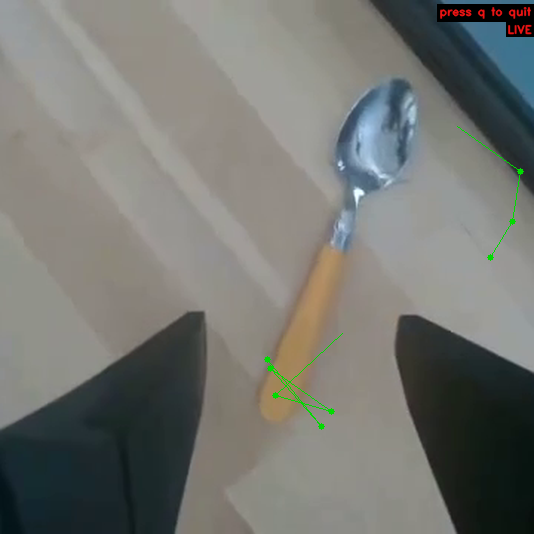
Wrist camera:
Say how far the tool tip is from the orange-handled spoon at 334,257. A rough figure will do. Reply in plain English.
Distance is 16 centimetres.
